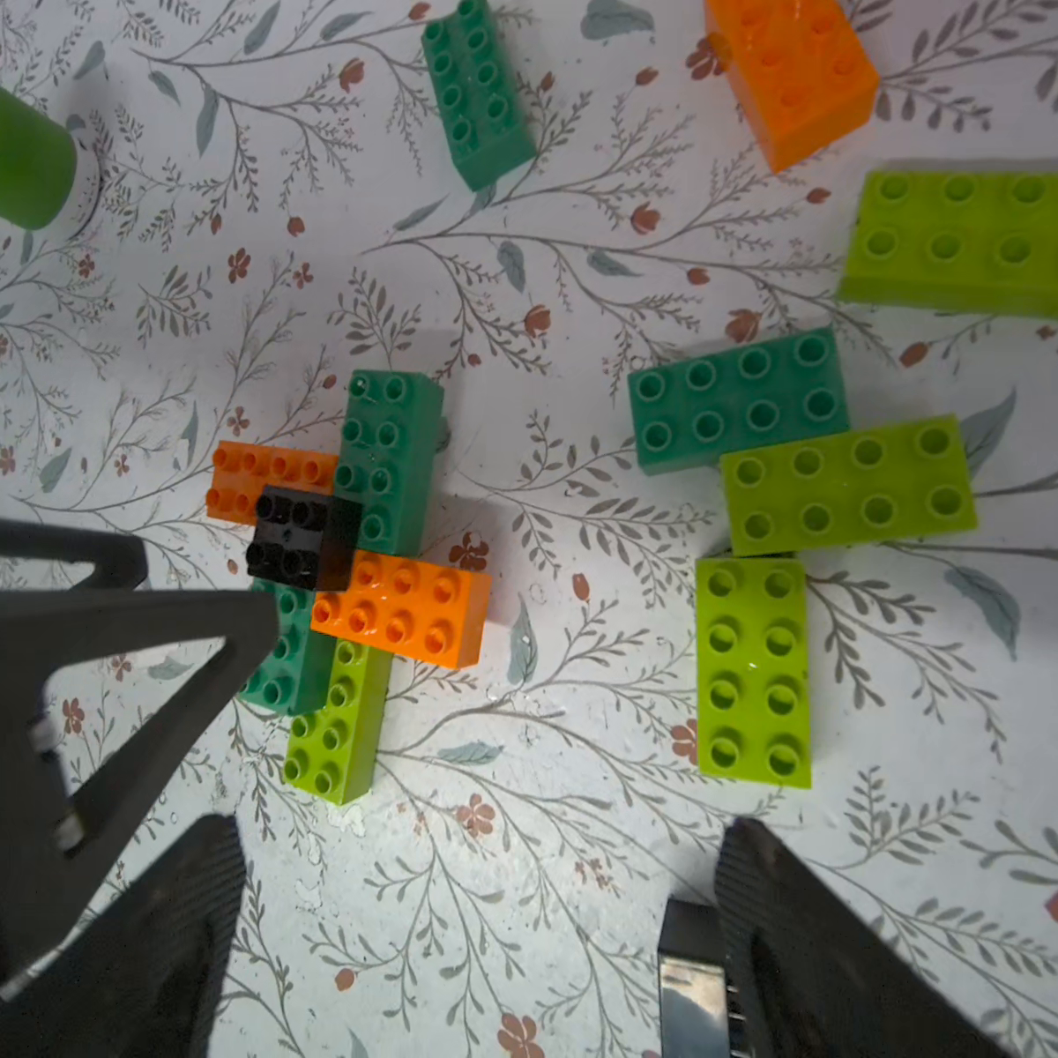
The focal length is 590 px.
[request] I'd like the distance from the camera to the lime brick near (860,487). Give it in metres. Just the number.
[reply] 0.176
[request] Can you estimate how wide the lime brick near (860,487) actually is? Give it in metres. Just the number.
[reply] 0.031
